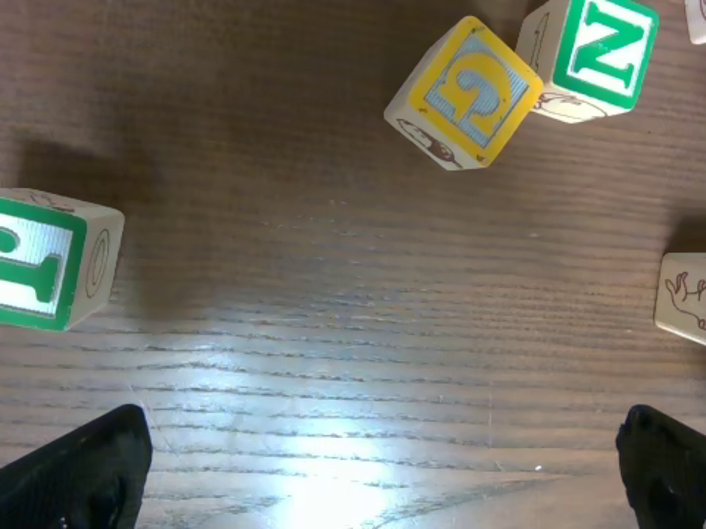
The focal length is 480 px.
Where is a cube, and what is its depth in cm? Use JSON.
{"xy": [462, 102], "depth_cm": 13.0}
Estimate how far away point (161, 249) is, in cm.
14.9
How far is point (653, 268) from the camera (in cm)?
18.6
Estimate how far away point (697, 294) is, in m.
0.168
